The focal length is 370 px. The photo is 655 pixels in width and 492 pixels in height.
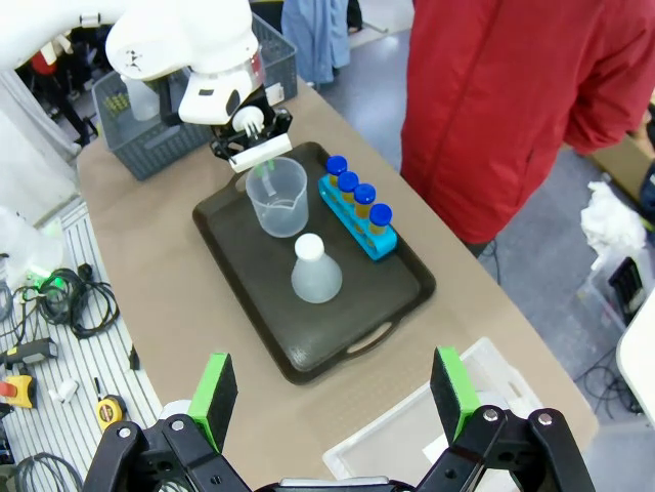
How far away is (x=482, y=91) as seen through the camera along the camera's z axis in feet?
1.660

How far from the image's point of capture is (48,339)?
0.711 m

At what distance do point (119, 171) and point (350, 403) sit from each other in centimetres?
71.6

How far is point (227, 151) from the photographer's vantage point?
1.476 feet

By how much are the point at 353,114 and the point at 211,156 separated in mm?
1419

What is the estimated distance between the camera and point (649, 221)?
1.532 m

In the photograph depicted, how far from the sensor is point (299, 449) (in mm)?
516

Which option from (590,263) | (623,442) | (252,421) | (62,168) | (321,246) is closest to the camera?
(321,246)

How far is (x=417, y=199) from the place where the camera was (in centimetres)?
68.1

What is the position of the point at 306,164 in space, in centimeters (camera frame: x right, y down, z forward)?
(-4.4, -17.3, 72.8)

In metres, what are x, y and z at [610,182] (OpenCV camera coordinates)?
(1.640, -0.398, 1.700)

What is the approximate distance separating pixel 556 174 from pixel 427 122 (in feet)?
5.125

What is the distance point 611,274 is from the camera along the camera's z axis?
1332 millimetres

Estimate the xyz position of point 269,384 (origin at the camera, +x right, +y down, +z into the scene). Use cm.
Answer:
(-9.3, 21.2, 56.2)

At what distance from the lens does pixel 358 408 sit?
1.766 feet

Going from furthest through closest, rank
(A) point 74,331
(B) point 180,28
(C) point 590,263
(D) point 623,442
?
(C) point 590,263 > (D) point 623,442 > (A) point 74,331 > (B) point 180,28

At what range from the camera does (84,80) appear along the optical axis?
7.294 ft

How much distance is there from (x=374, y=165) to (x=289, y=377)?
0.431m

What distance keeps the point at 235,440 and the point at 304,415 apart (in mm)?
119

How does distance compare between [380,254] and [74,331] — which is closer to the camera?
[380,254]

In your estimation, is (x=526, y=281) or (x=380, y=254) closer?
(x=380, y=254)

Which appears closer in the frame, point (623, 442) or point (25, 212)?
point (623, 442)

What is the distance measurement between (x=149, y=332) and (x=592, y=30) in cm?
83.3
